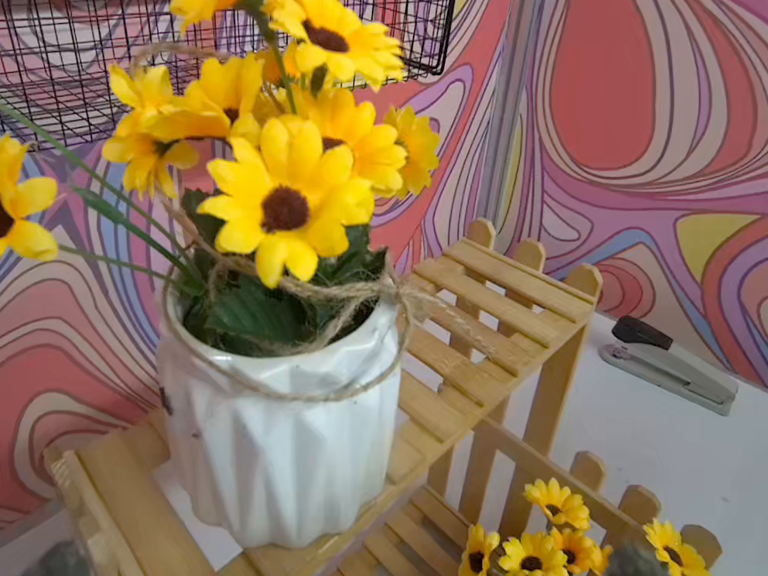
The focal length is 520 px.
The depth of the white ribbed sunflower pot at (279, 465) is 6.5 inches.
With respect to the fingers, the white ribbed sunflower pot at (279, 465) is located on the left.
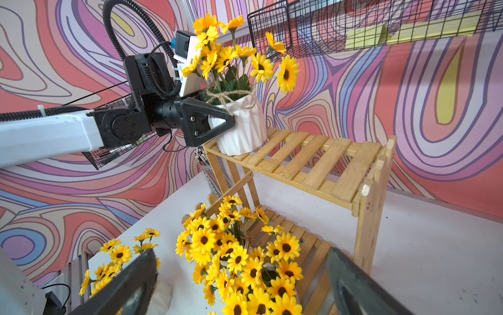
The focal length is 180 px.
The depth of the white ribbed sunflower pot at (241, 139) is 11.1 inches.
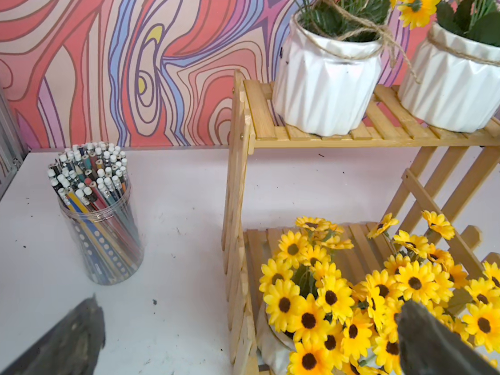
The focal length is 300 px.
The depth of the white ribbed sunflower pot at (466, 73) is 10.6 inches.
